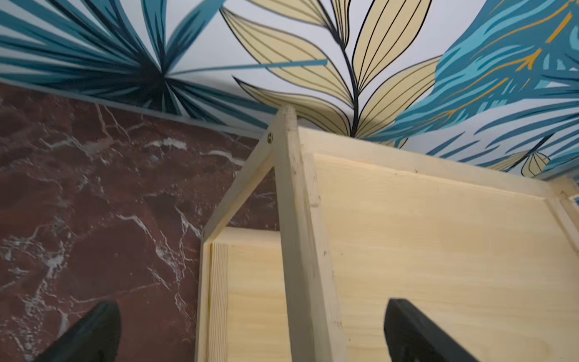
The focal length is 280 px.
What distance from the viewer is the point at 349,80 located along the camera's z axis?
0.412 meters

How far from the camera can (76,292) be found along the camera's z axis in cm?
26.0

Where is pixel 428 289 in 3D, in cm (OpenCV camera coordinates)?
(8.5, 6.2, 19.5)

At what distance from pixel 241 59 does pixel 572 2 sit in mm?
403

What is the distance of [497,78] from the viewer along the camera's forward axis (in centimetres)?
45.9

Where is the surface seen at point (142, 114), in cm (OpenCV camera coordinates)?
(-21.1, -9.0, 37.0)

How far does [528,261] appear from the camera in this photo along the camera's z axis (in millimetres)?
250

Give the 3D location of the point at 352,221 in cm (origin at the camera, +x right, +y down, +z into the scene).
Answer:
(3.8, 2.3, 18.7)

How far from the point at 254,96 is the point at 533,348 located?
360mm

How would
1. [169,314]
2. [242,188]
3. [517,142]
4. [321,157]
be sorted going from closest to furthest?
[321,157]
[242,188]
[169,314]
[517,142]

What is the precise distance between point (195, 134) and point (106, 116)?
122mm

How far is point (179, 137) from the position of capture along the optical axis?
0.383 m

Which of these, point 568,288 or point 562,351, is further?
point 568,288

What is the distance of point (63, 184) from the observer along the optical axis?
288 millimetres

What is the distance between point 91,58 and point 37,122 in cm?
9.8

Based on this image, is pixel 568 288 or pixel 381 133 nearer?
pixel 568 288

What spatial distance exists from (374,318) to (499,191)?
7.25 inches

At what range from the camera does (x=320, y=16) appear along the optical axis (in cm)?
32.0

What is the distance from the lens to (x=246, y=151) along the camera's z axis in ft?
1.409

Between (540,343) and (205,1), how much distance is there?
38.2 centimetres

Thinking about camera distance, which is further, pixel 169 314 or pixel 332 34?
pixel 332 34

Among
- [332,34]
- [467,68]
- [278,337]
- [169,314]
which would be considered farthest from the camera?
[467,68]

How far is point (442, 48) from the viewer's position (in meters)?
0.391
